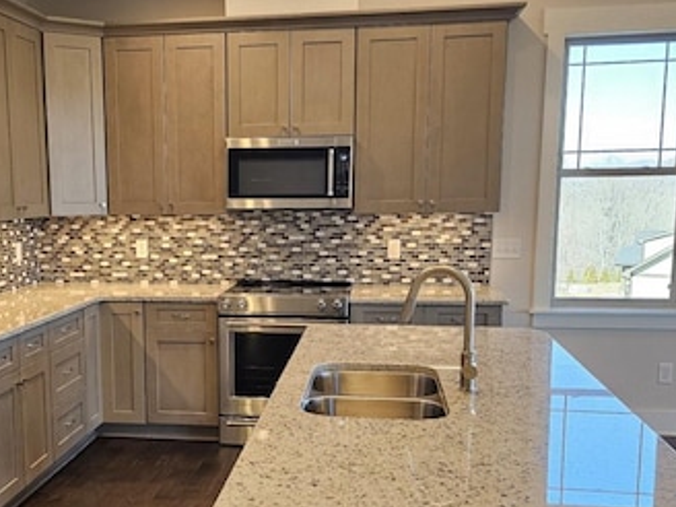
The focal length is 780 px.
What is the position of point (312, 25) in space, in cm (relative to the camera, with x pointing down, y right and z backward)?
(-127, -16, -455)

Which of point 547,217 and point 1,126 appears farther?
point 547,217

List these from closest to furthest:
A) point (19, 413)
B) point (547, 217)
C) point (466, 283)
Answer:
1. point (466, 283)
2. point (19, 413)
3. point (547, 217)

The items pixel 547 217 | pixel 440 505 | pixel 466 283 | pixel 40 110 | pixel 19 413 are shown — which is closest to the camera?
pixel 440 505

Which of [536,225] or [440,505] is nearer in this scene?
[440,505]

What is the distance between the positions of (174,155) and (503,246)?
2.06m

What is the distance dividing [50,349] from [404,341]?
1831mm

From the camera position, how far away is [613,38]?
16.2 feet

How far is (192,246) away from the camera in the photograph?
493 cm

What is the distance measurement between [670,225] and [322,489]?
4146 mm

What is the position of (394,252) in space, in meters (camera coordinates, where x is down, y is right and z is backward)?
(0.00, 0.33, -4.90)

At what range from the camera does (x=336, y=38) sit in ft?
14.9

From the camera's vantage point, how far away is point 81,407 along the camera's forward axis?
4.08 m

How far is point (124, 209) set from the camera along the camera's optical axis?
4.64 m

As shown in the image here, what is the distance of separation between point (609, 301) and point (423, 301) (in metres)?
1.34

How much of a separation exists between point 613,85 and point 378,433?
149 inches

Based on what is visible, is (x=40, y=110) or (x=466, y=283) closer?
(x=466, y=283)

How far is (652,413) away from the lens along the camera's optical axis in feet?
16.4

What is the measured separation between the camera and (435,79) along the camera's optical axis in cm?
456

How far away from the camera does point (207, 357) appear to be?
436cm

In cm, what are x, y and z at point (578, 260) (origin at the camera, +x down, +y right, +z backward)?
(6, 144, -507)

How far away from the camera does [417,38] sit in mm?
4536

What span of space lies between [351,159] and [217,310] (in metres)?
1.14
